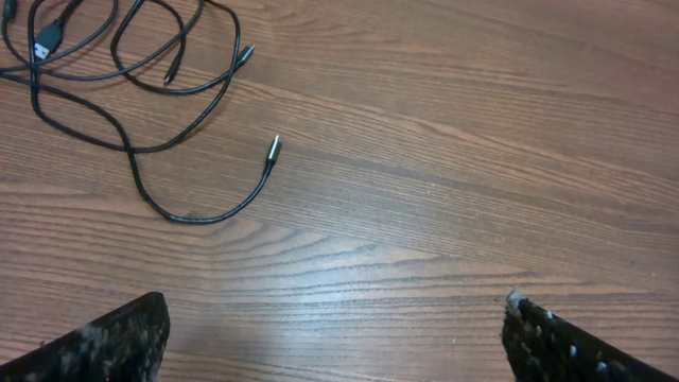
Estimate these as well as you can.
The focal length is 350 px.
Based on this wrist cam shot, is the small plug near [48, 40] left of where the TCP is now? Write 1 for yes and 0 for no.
1
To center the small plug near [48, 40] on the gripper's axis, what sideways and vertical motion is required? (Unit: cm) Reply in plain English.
Move 30.4 centimetres left and 5.7 centimetres up.
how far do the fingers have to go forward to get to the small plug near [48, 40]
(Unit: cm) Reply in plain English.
Roughly 31.6 centimetres ahead of the tips.
